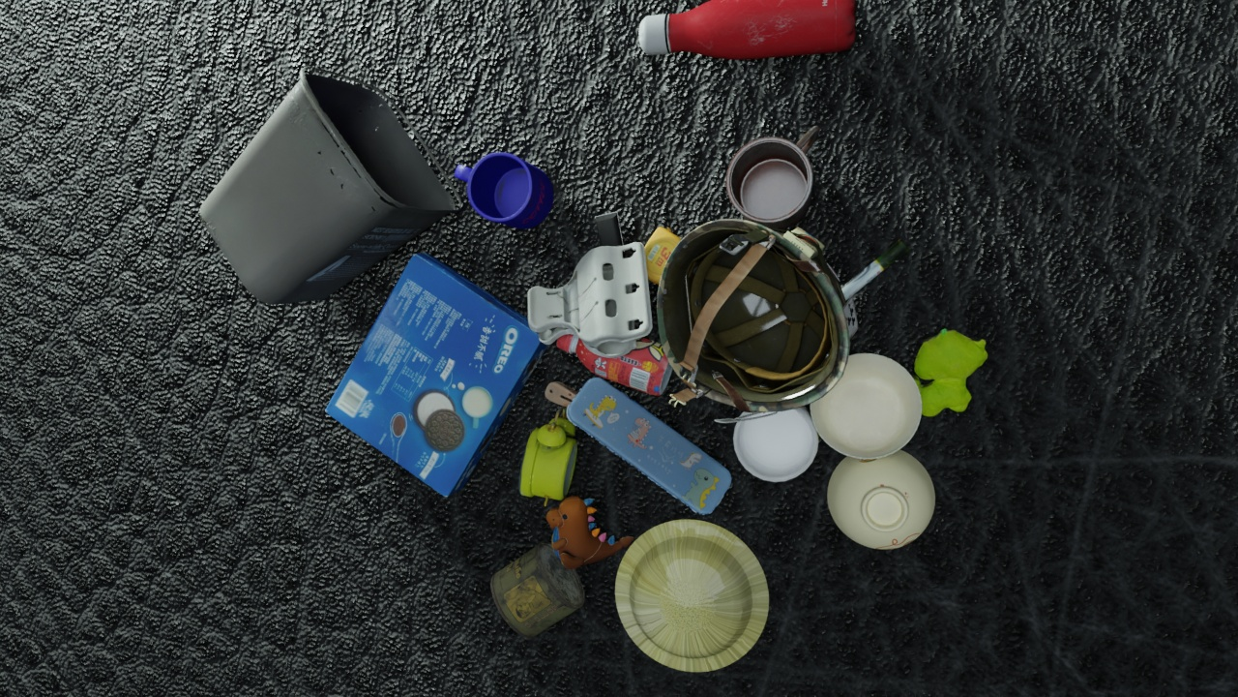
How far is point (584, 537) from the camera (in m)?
1.02
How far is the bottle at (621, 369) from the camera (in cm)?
104.5
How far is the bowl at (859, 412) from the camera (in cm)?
97.3
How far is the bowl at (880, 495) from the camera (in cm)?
97.5
